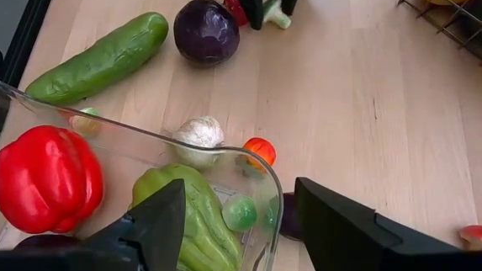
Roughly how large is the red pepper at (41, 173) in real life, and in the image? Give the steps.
True span ≈ 8.2 cm
Edge pixels: (17, 139), (77, 224)
Span in pixels = √((77 - 17)² + (224 - 139)²) = 104 px
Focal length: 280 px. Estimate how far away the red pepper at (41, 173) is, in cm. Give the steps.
Distance = focal length × true span / span in pixels = 280 × 8.2 / 104 = 22.1 cm
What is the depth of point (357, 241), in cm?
6.7
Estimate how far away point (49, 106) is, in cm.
28.0
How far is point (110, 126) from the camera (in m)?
0.292
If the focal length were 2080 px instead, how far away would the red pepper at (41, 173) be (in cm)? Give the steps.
Distance = focal length × true span / span in pixels = 2080 × 8.2 / 104 = 164.0 cm
